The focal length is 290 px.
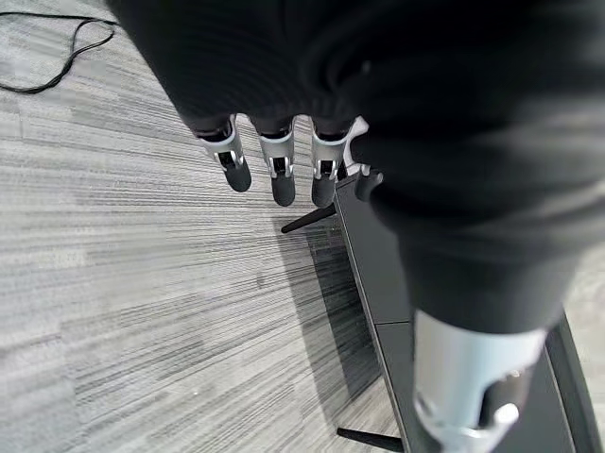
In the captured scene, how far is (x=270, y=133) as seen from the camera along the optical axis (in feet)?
0.401

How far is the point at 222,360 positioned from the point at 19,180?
529 mm

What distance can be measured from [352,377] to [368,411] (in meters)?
0.160

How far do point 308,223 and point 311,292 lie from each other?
24.5 centimetres

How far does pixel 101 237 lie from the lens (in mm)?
578

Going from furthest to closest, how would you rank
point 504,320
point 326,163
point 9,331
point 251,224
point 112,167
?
point 251,224, point 112,167, point 9,331, point 326,163, point 504,320

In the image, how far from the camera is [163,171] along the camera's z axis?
696 mm

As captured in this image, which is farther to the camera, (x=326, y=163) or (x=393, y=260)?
(x=393, y=260)

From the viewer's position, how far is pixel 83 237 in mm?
557

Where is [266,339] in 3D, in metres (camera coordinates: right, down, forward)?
(-0.122, 0.266, 0.824)

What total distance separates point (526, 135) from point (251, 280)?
813 mm

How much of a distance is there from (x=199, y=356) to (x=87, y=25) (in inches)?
30.22

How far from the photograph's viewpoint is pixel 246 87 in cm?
7.3

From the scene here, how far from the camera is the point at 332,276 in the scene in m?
1.092

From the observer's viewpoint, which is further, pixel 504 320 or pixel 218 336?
pixel 218 336

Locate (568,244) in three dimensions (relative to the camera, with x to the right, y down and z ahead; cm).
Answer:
(4.7, 0.0, 5.4)

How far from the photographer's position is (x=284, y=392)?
2.738 ft

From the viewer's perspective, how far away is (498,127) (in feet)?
0.150

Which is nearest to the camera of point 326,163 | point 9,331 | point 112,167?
point 326,163

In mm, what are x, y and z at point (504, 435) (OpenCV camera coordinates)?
(380, 375, 579)

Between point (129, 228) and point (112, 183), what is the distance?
0.323 feet

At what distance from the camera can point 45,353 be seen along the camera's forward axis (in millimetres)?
481

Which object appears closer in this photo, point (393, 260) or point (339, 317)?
point (393, 260)
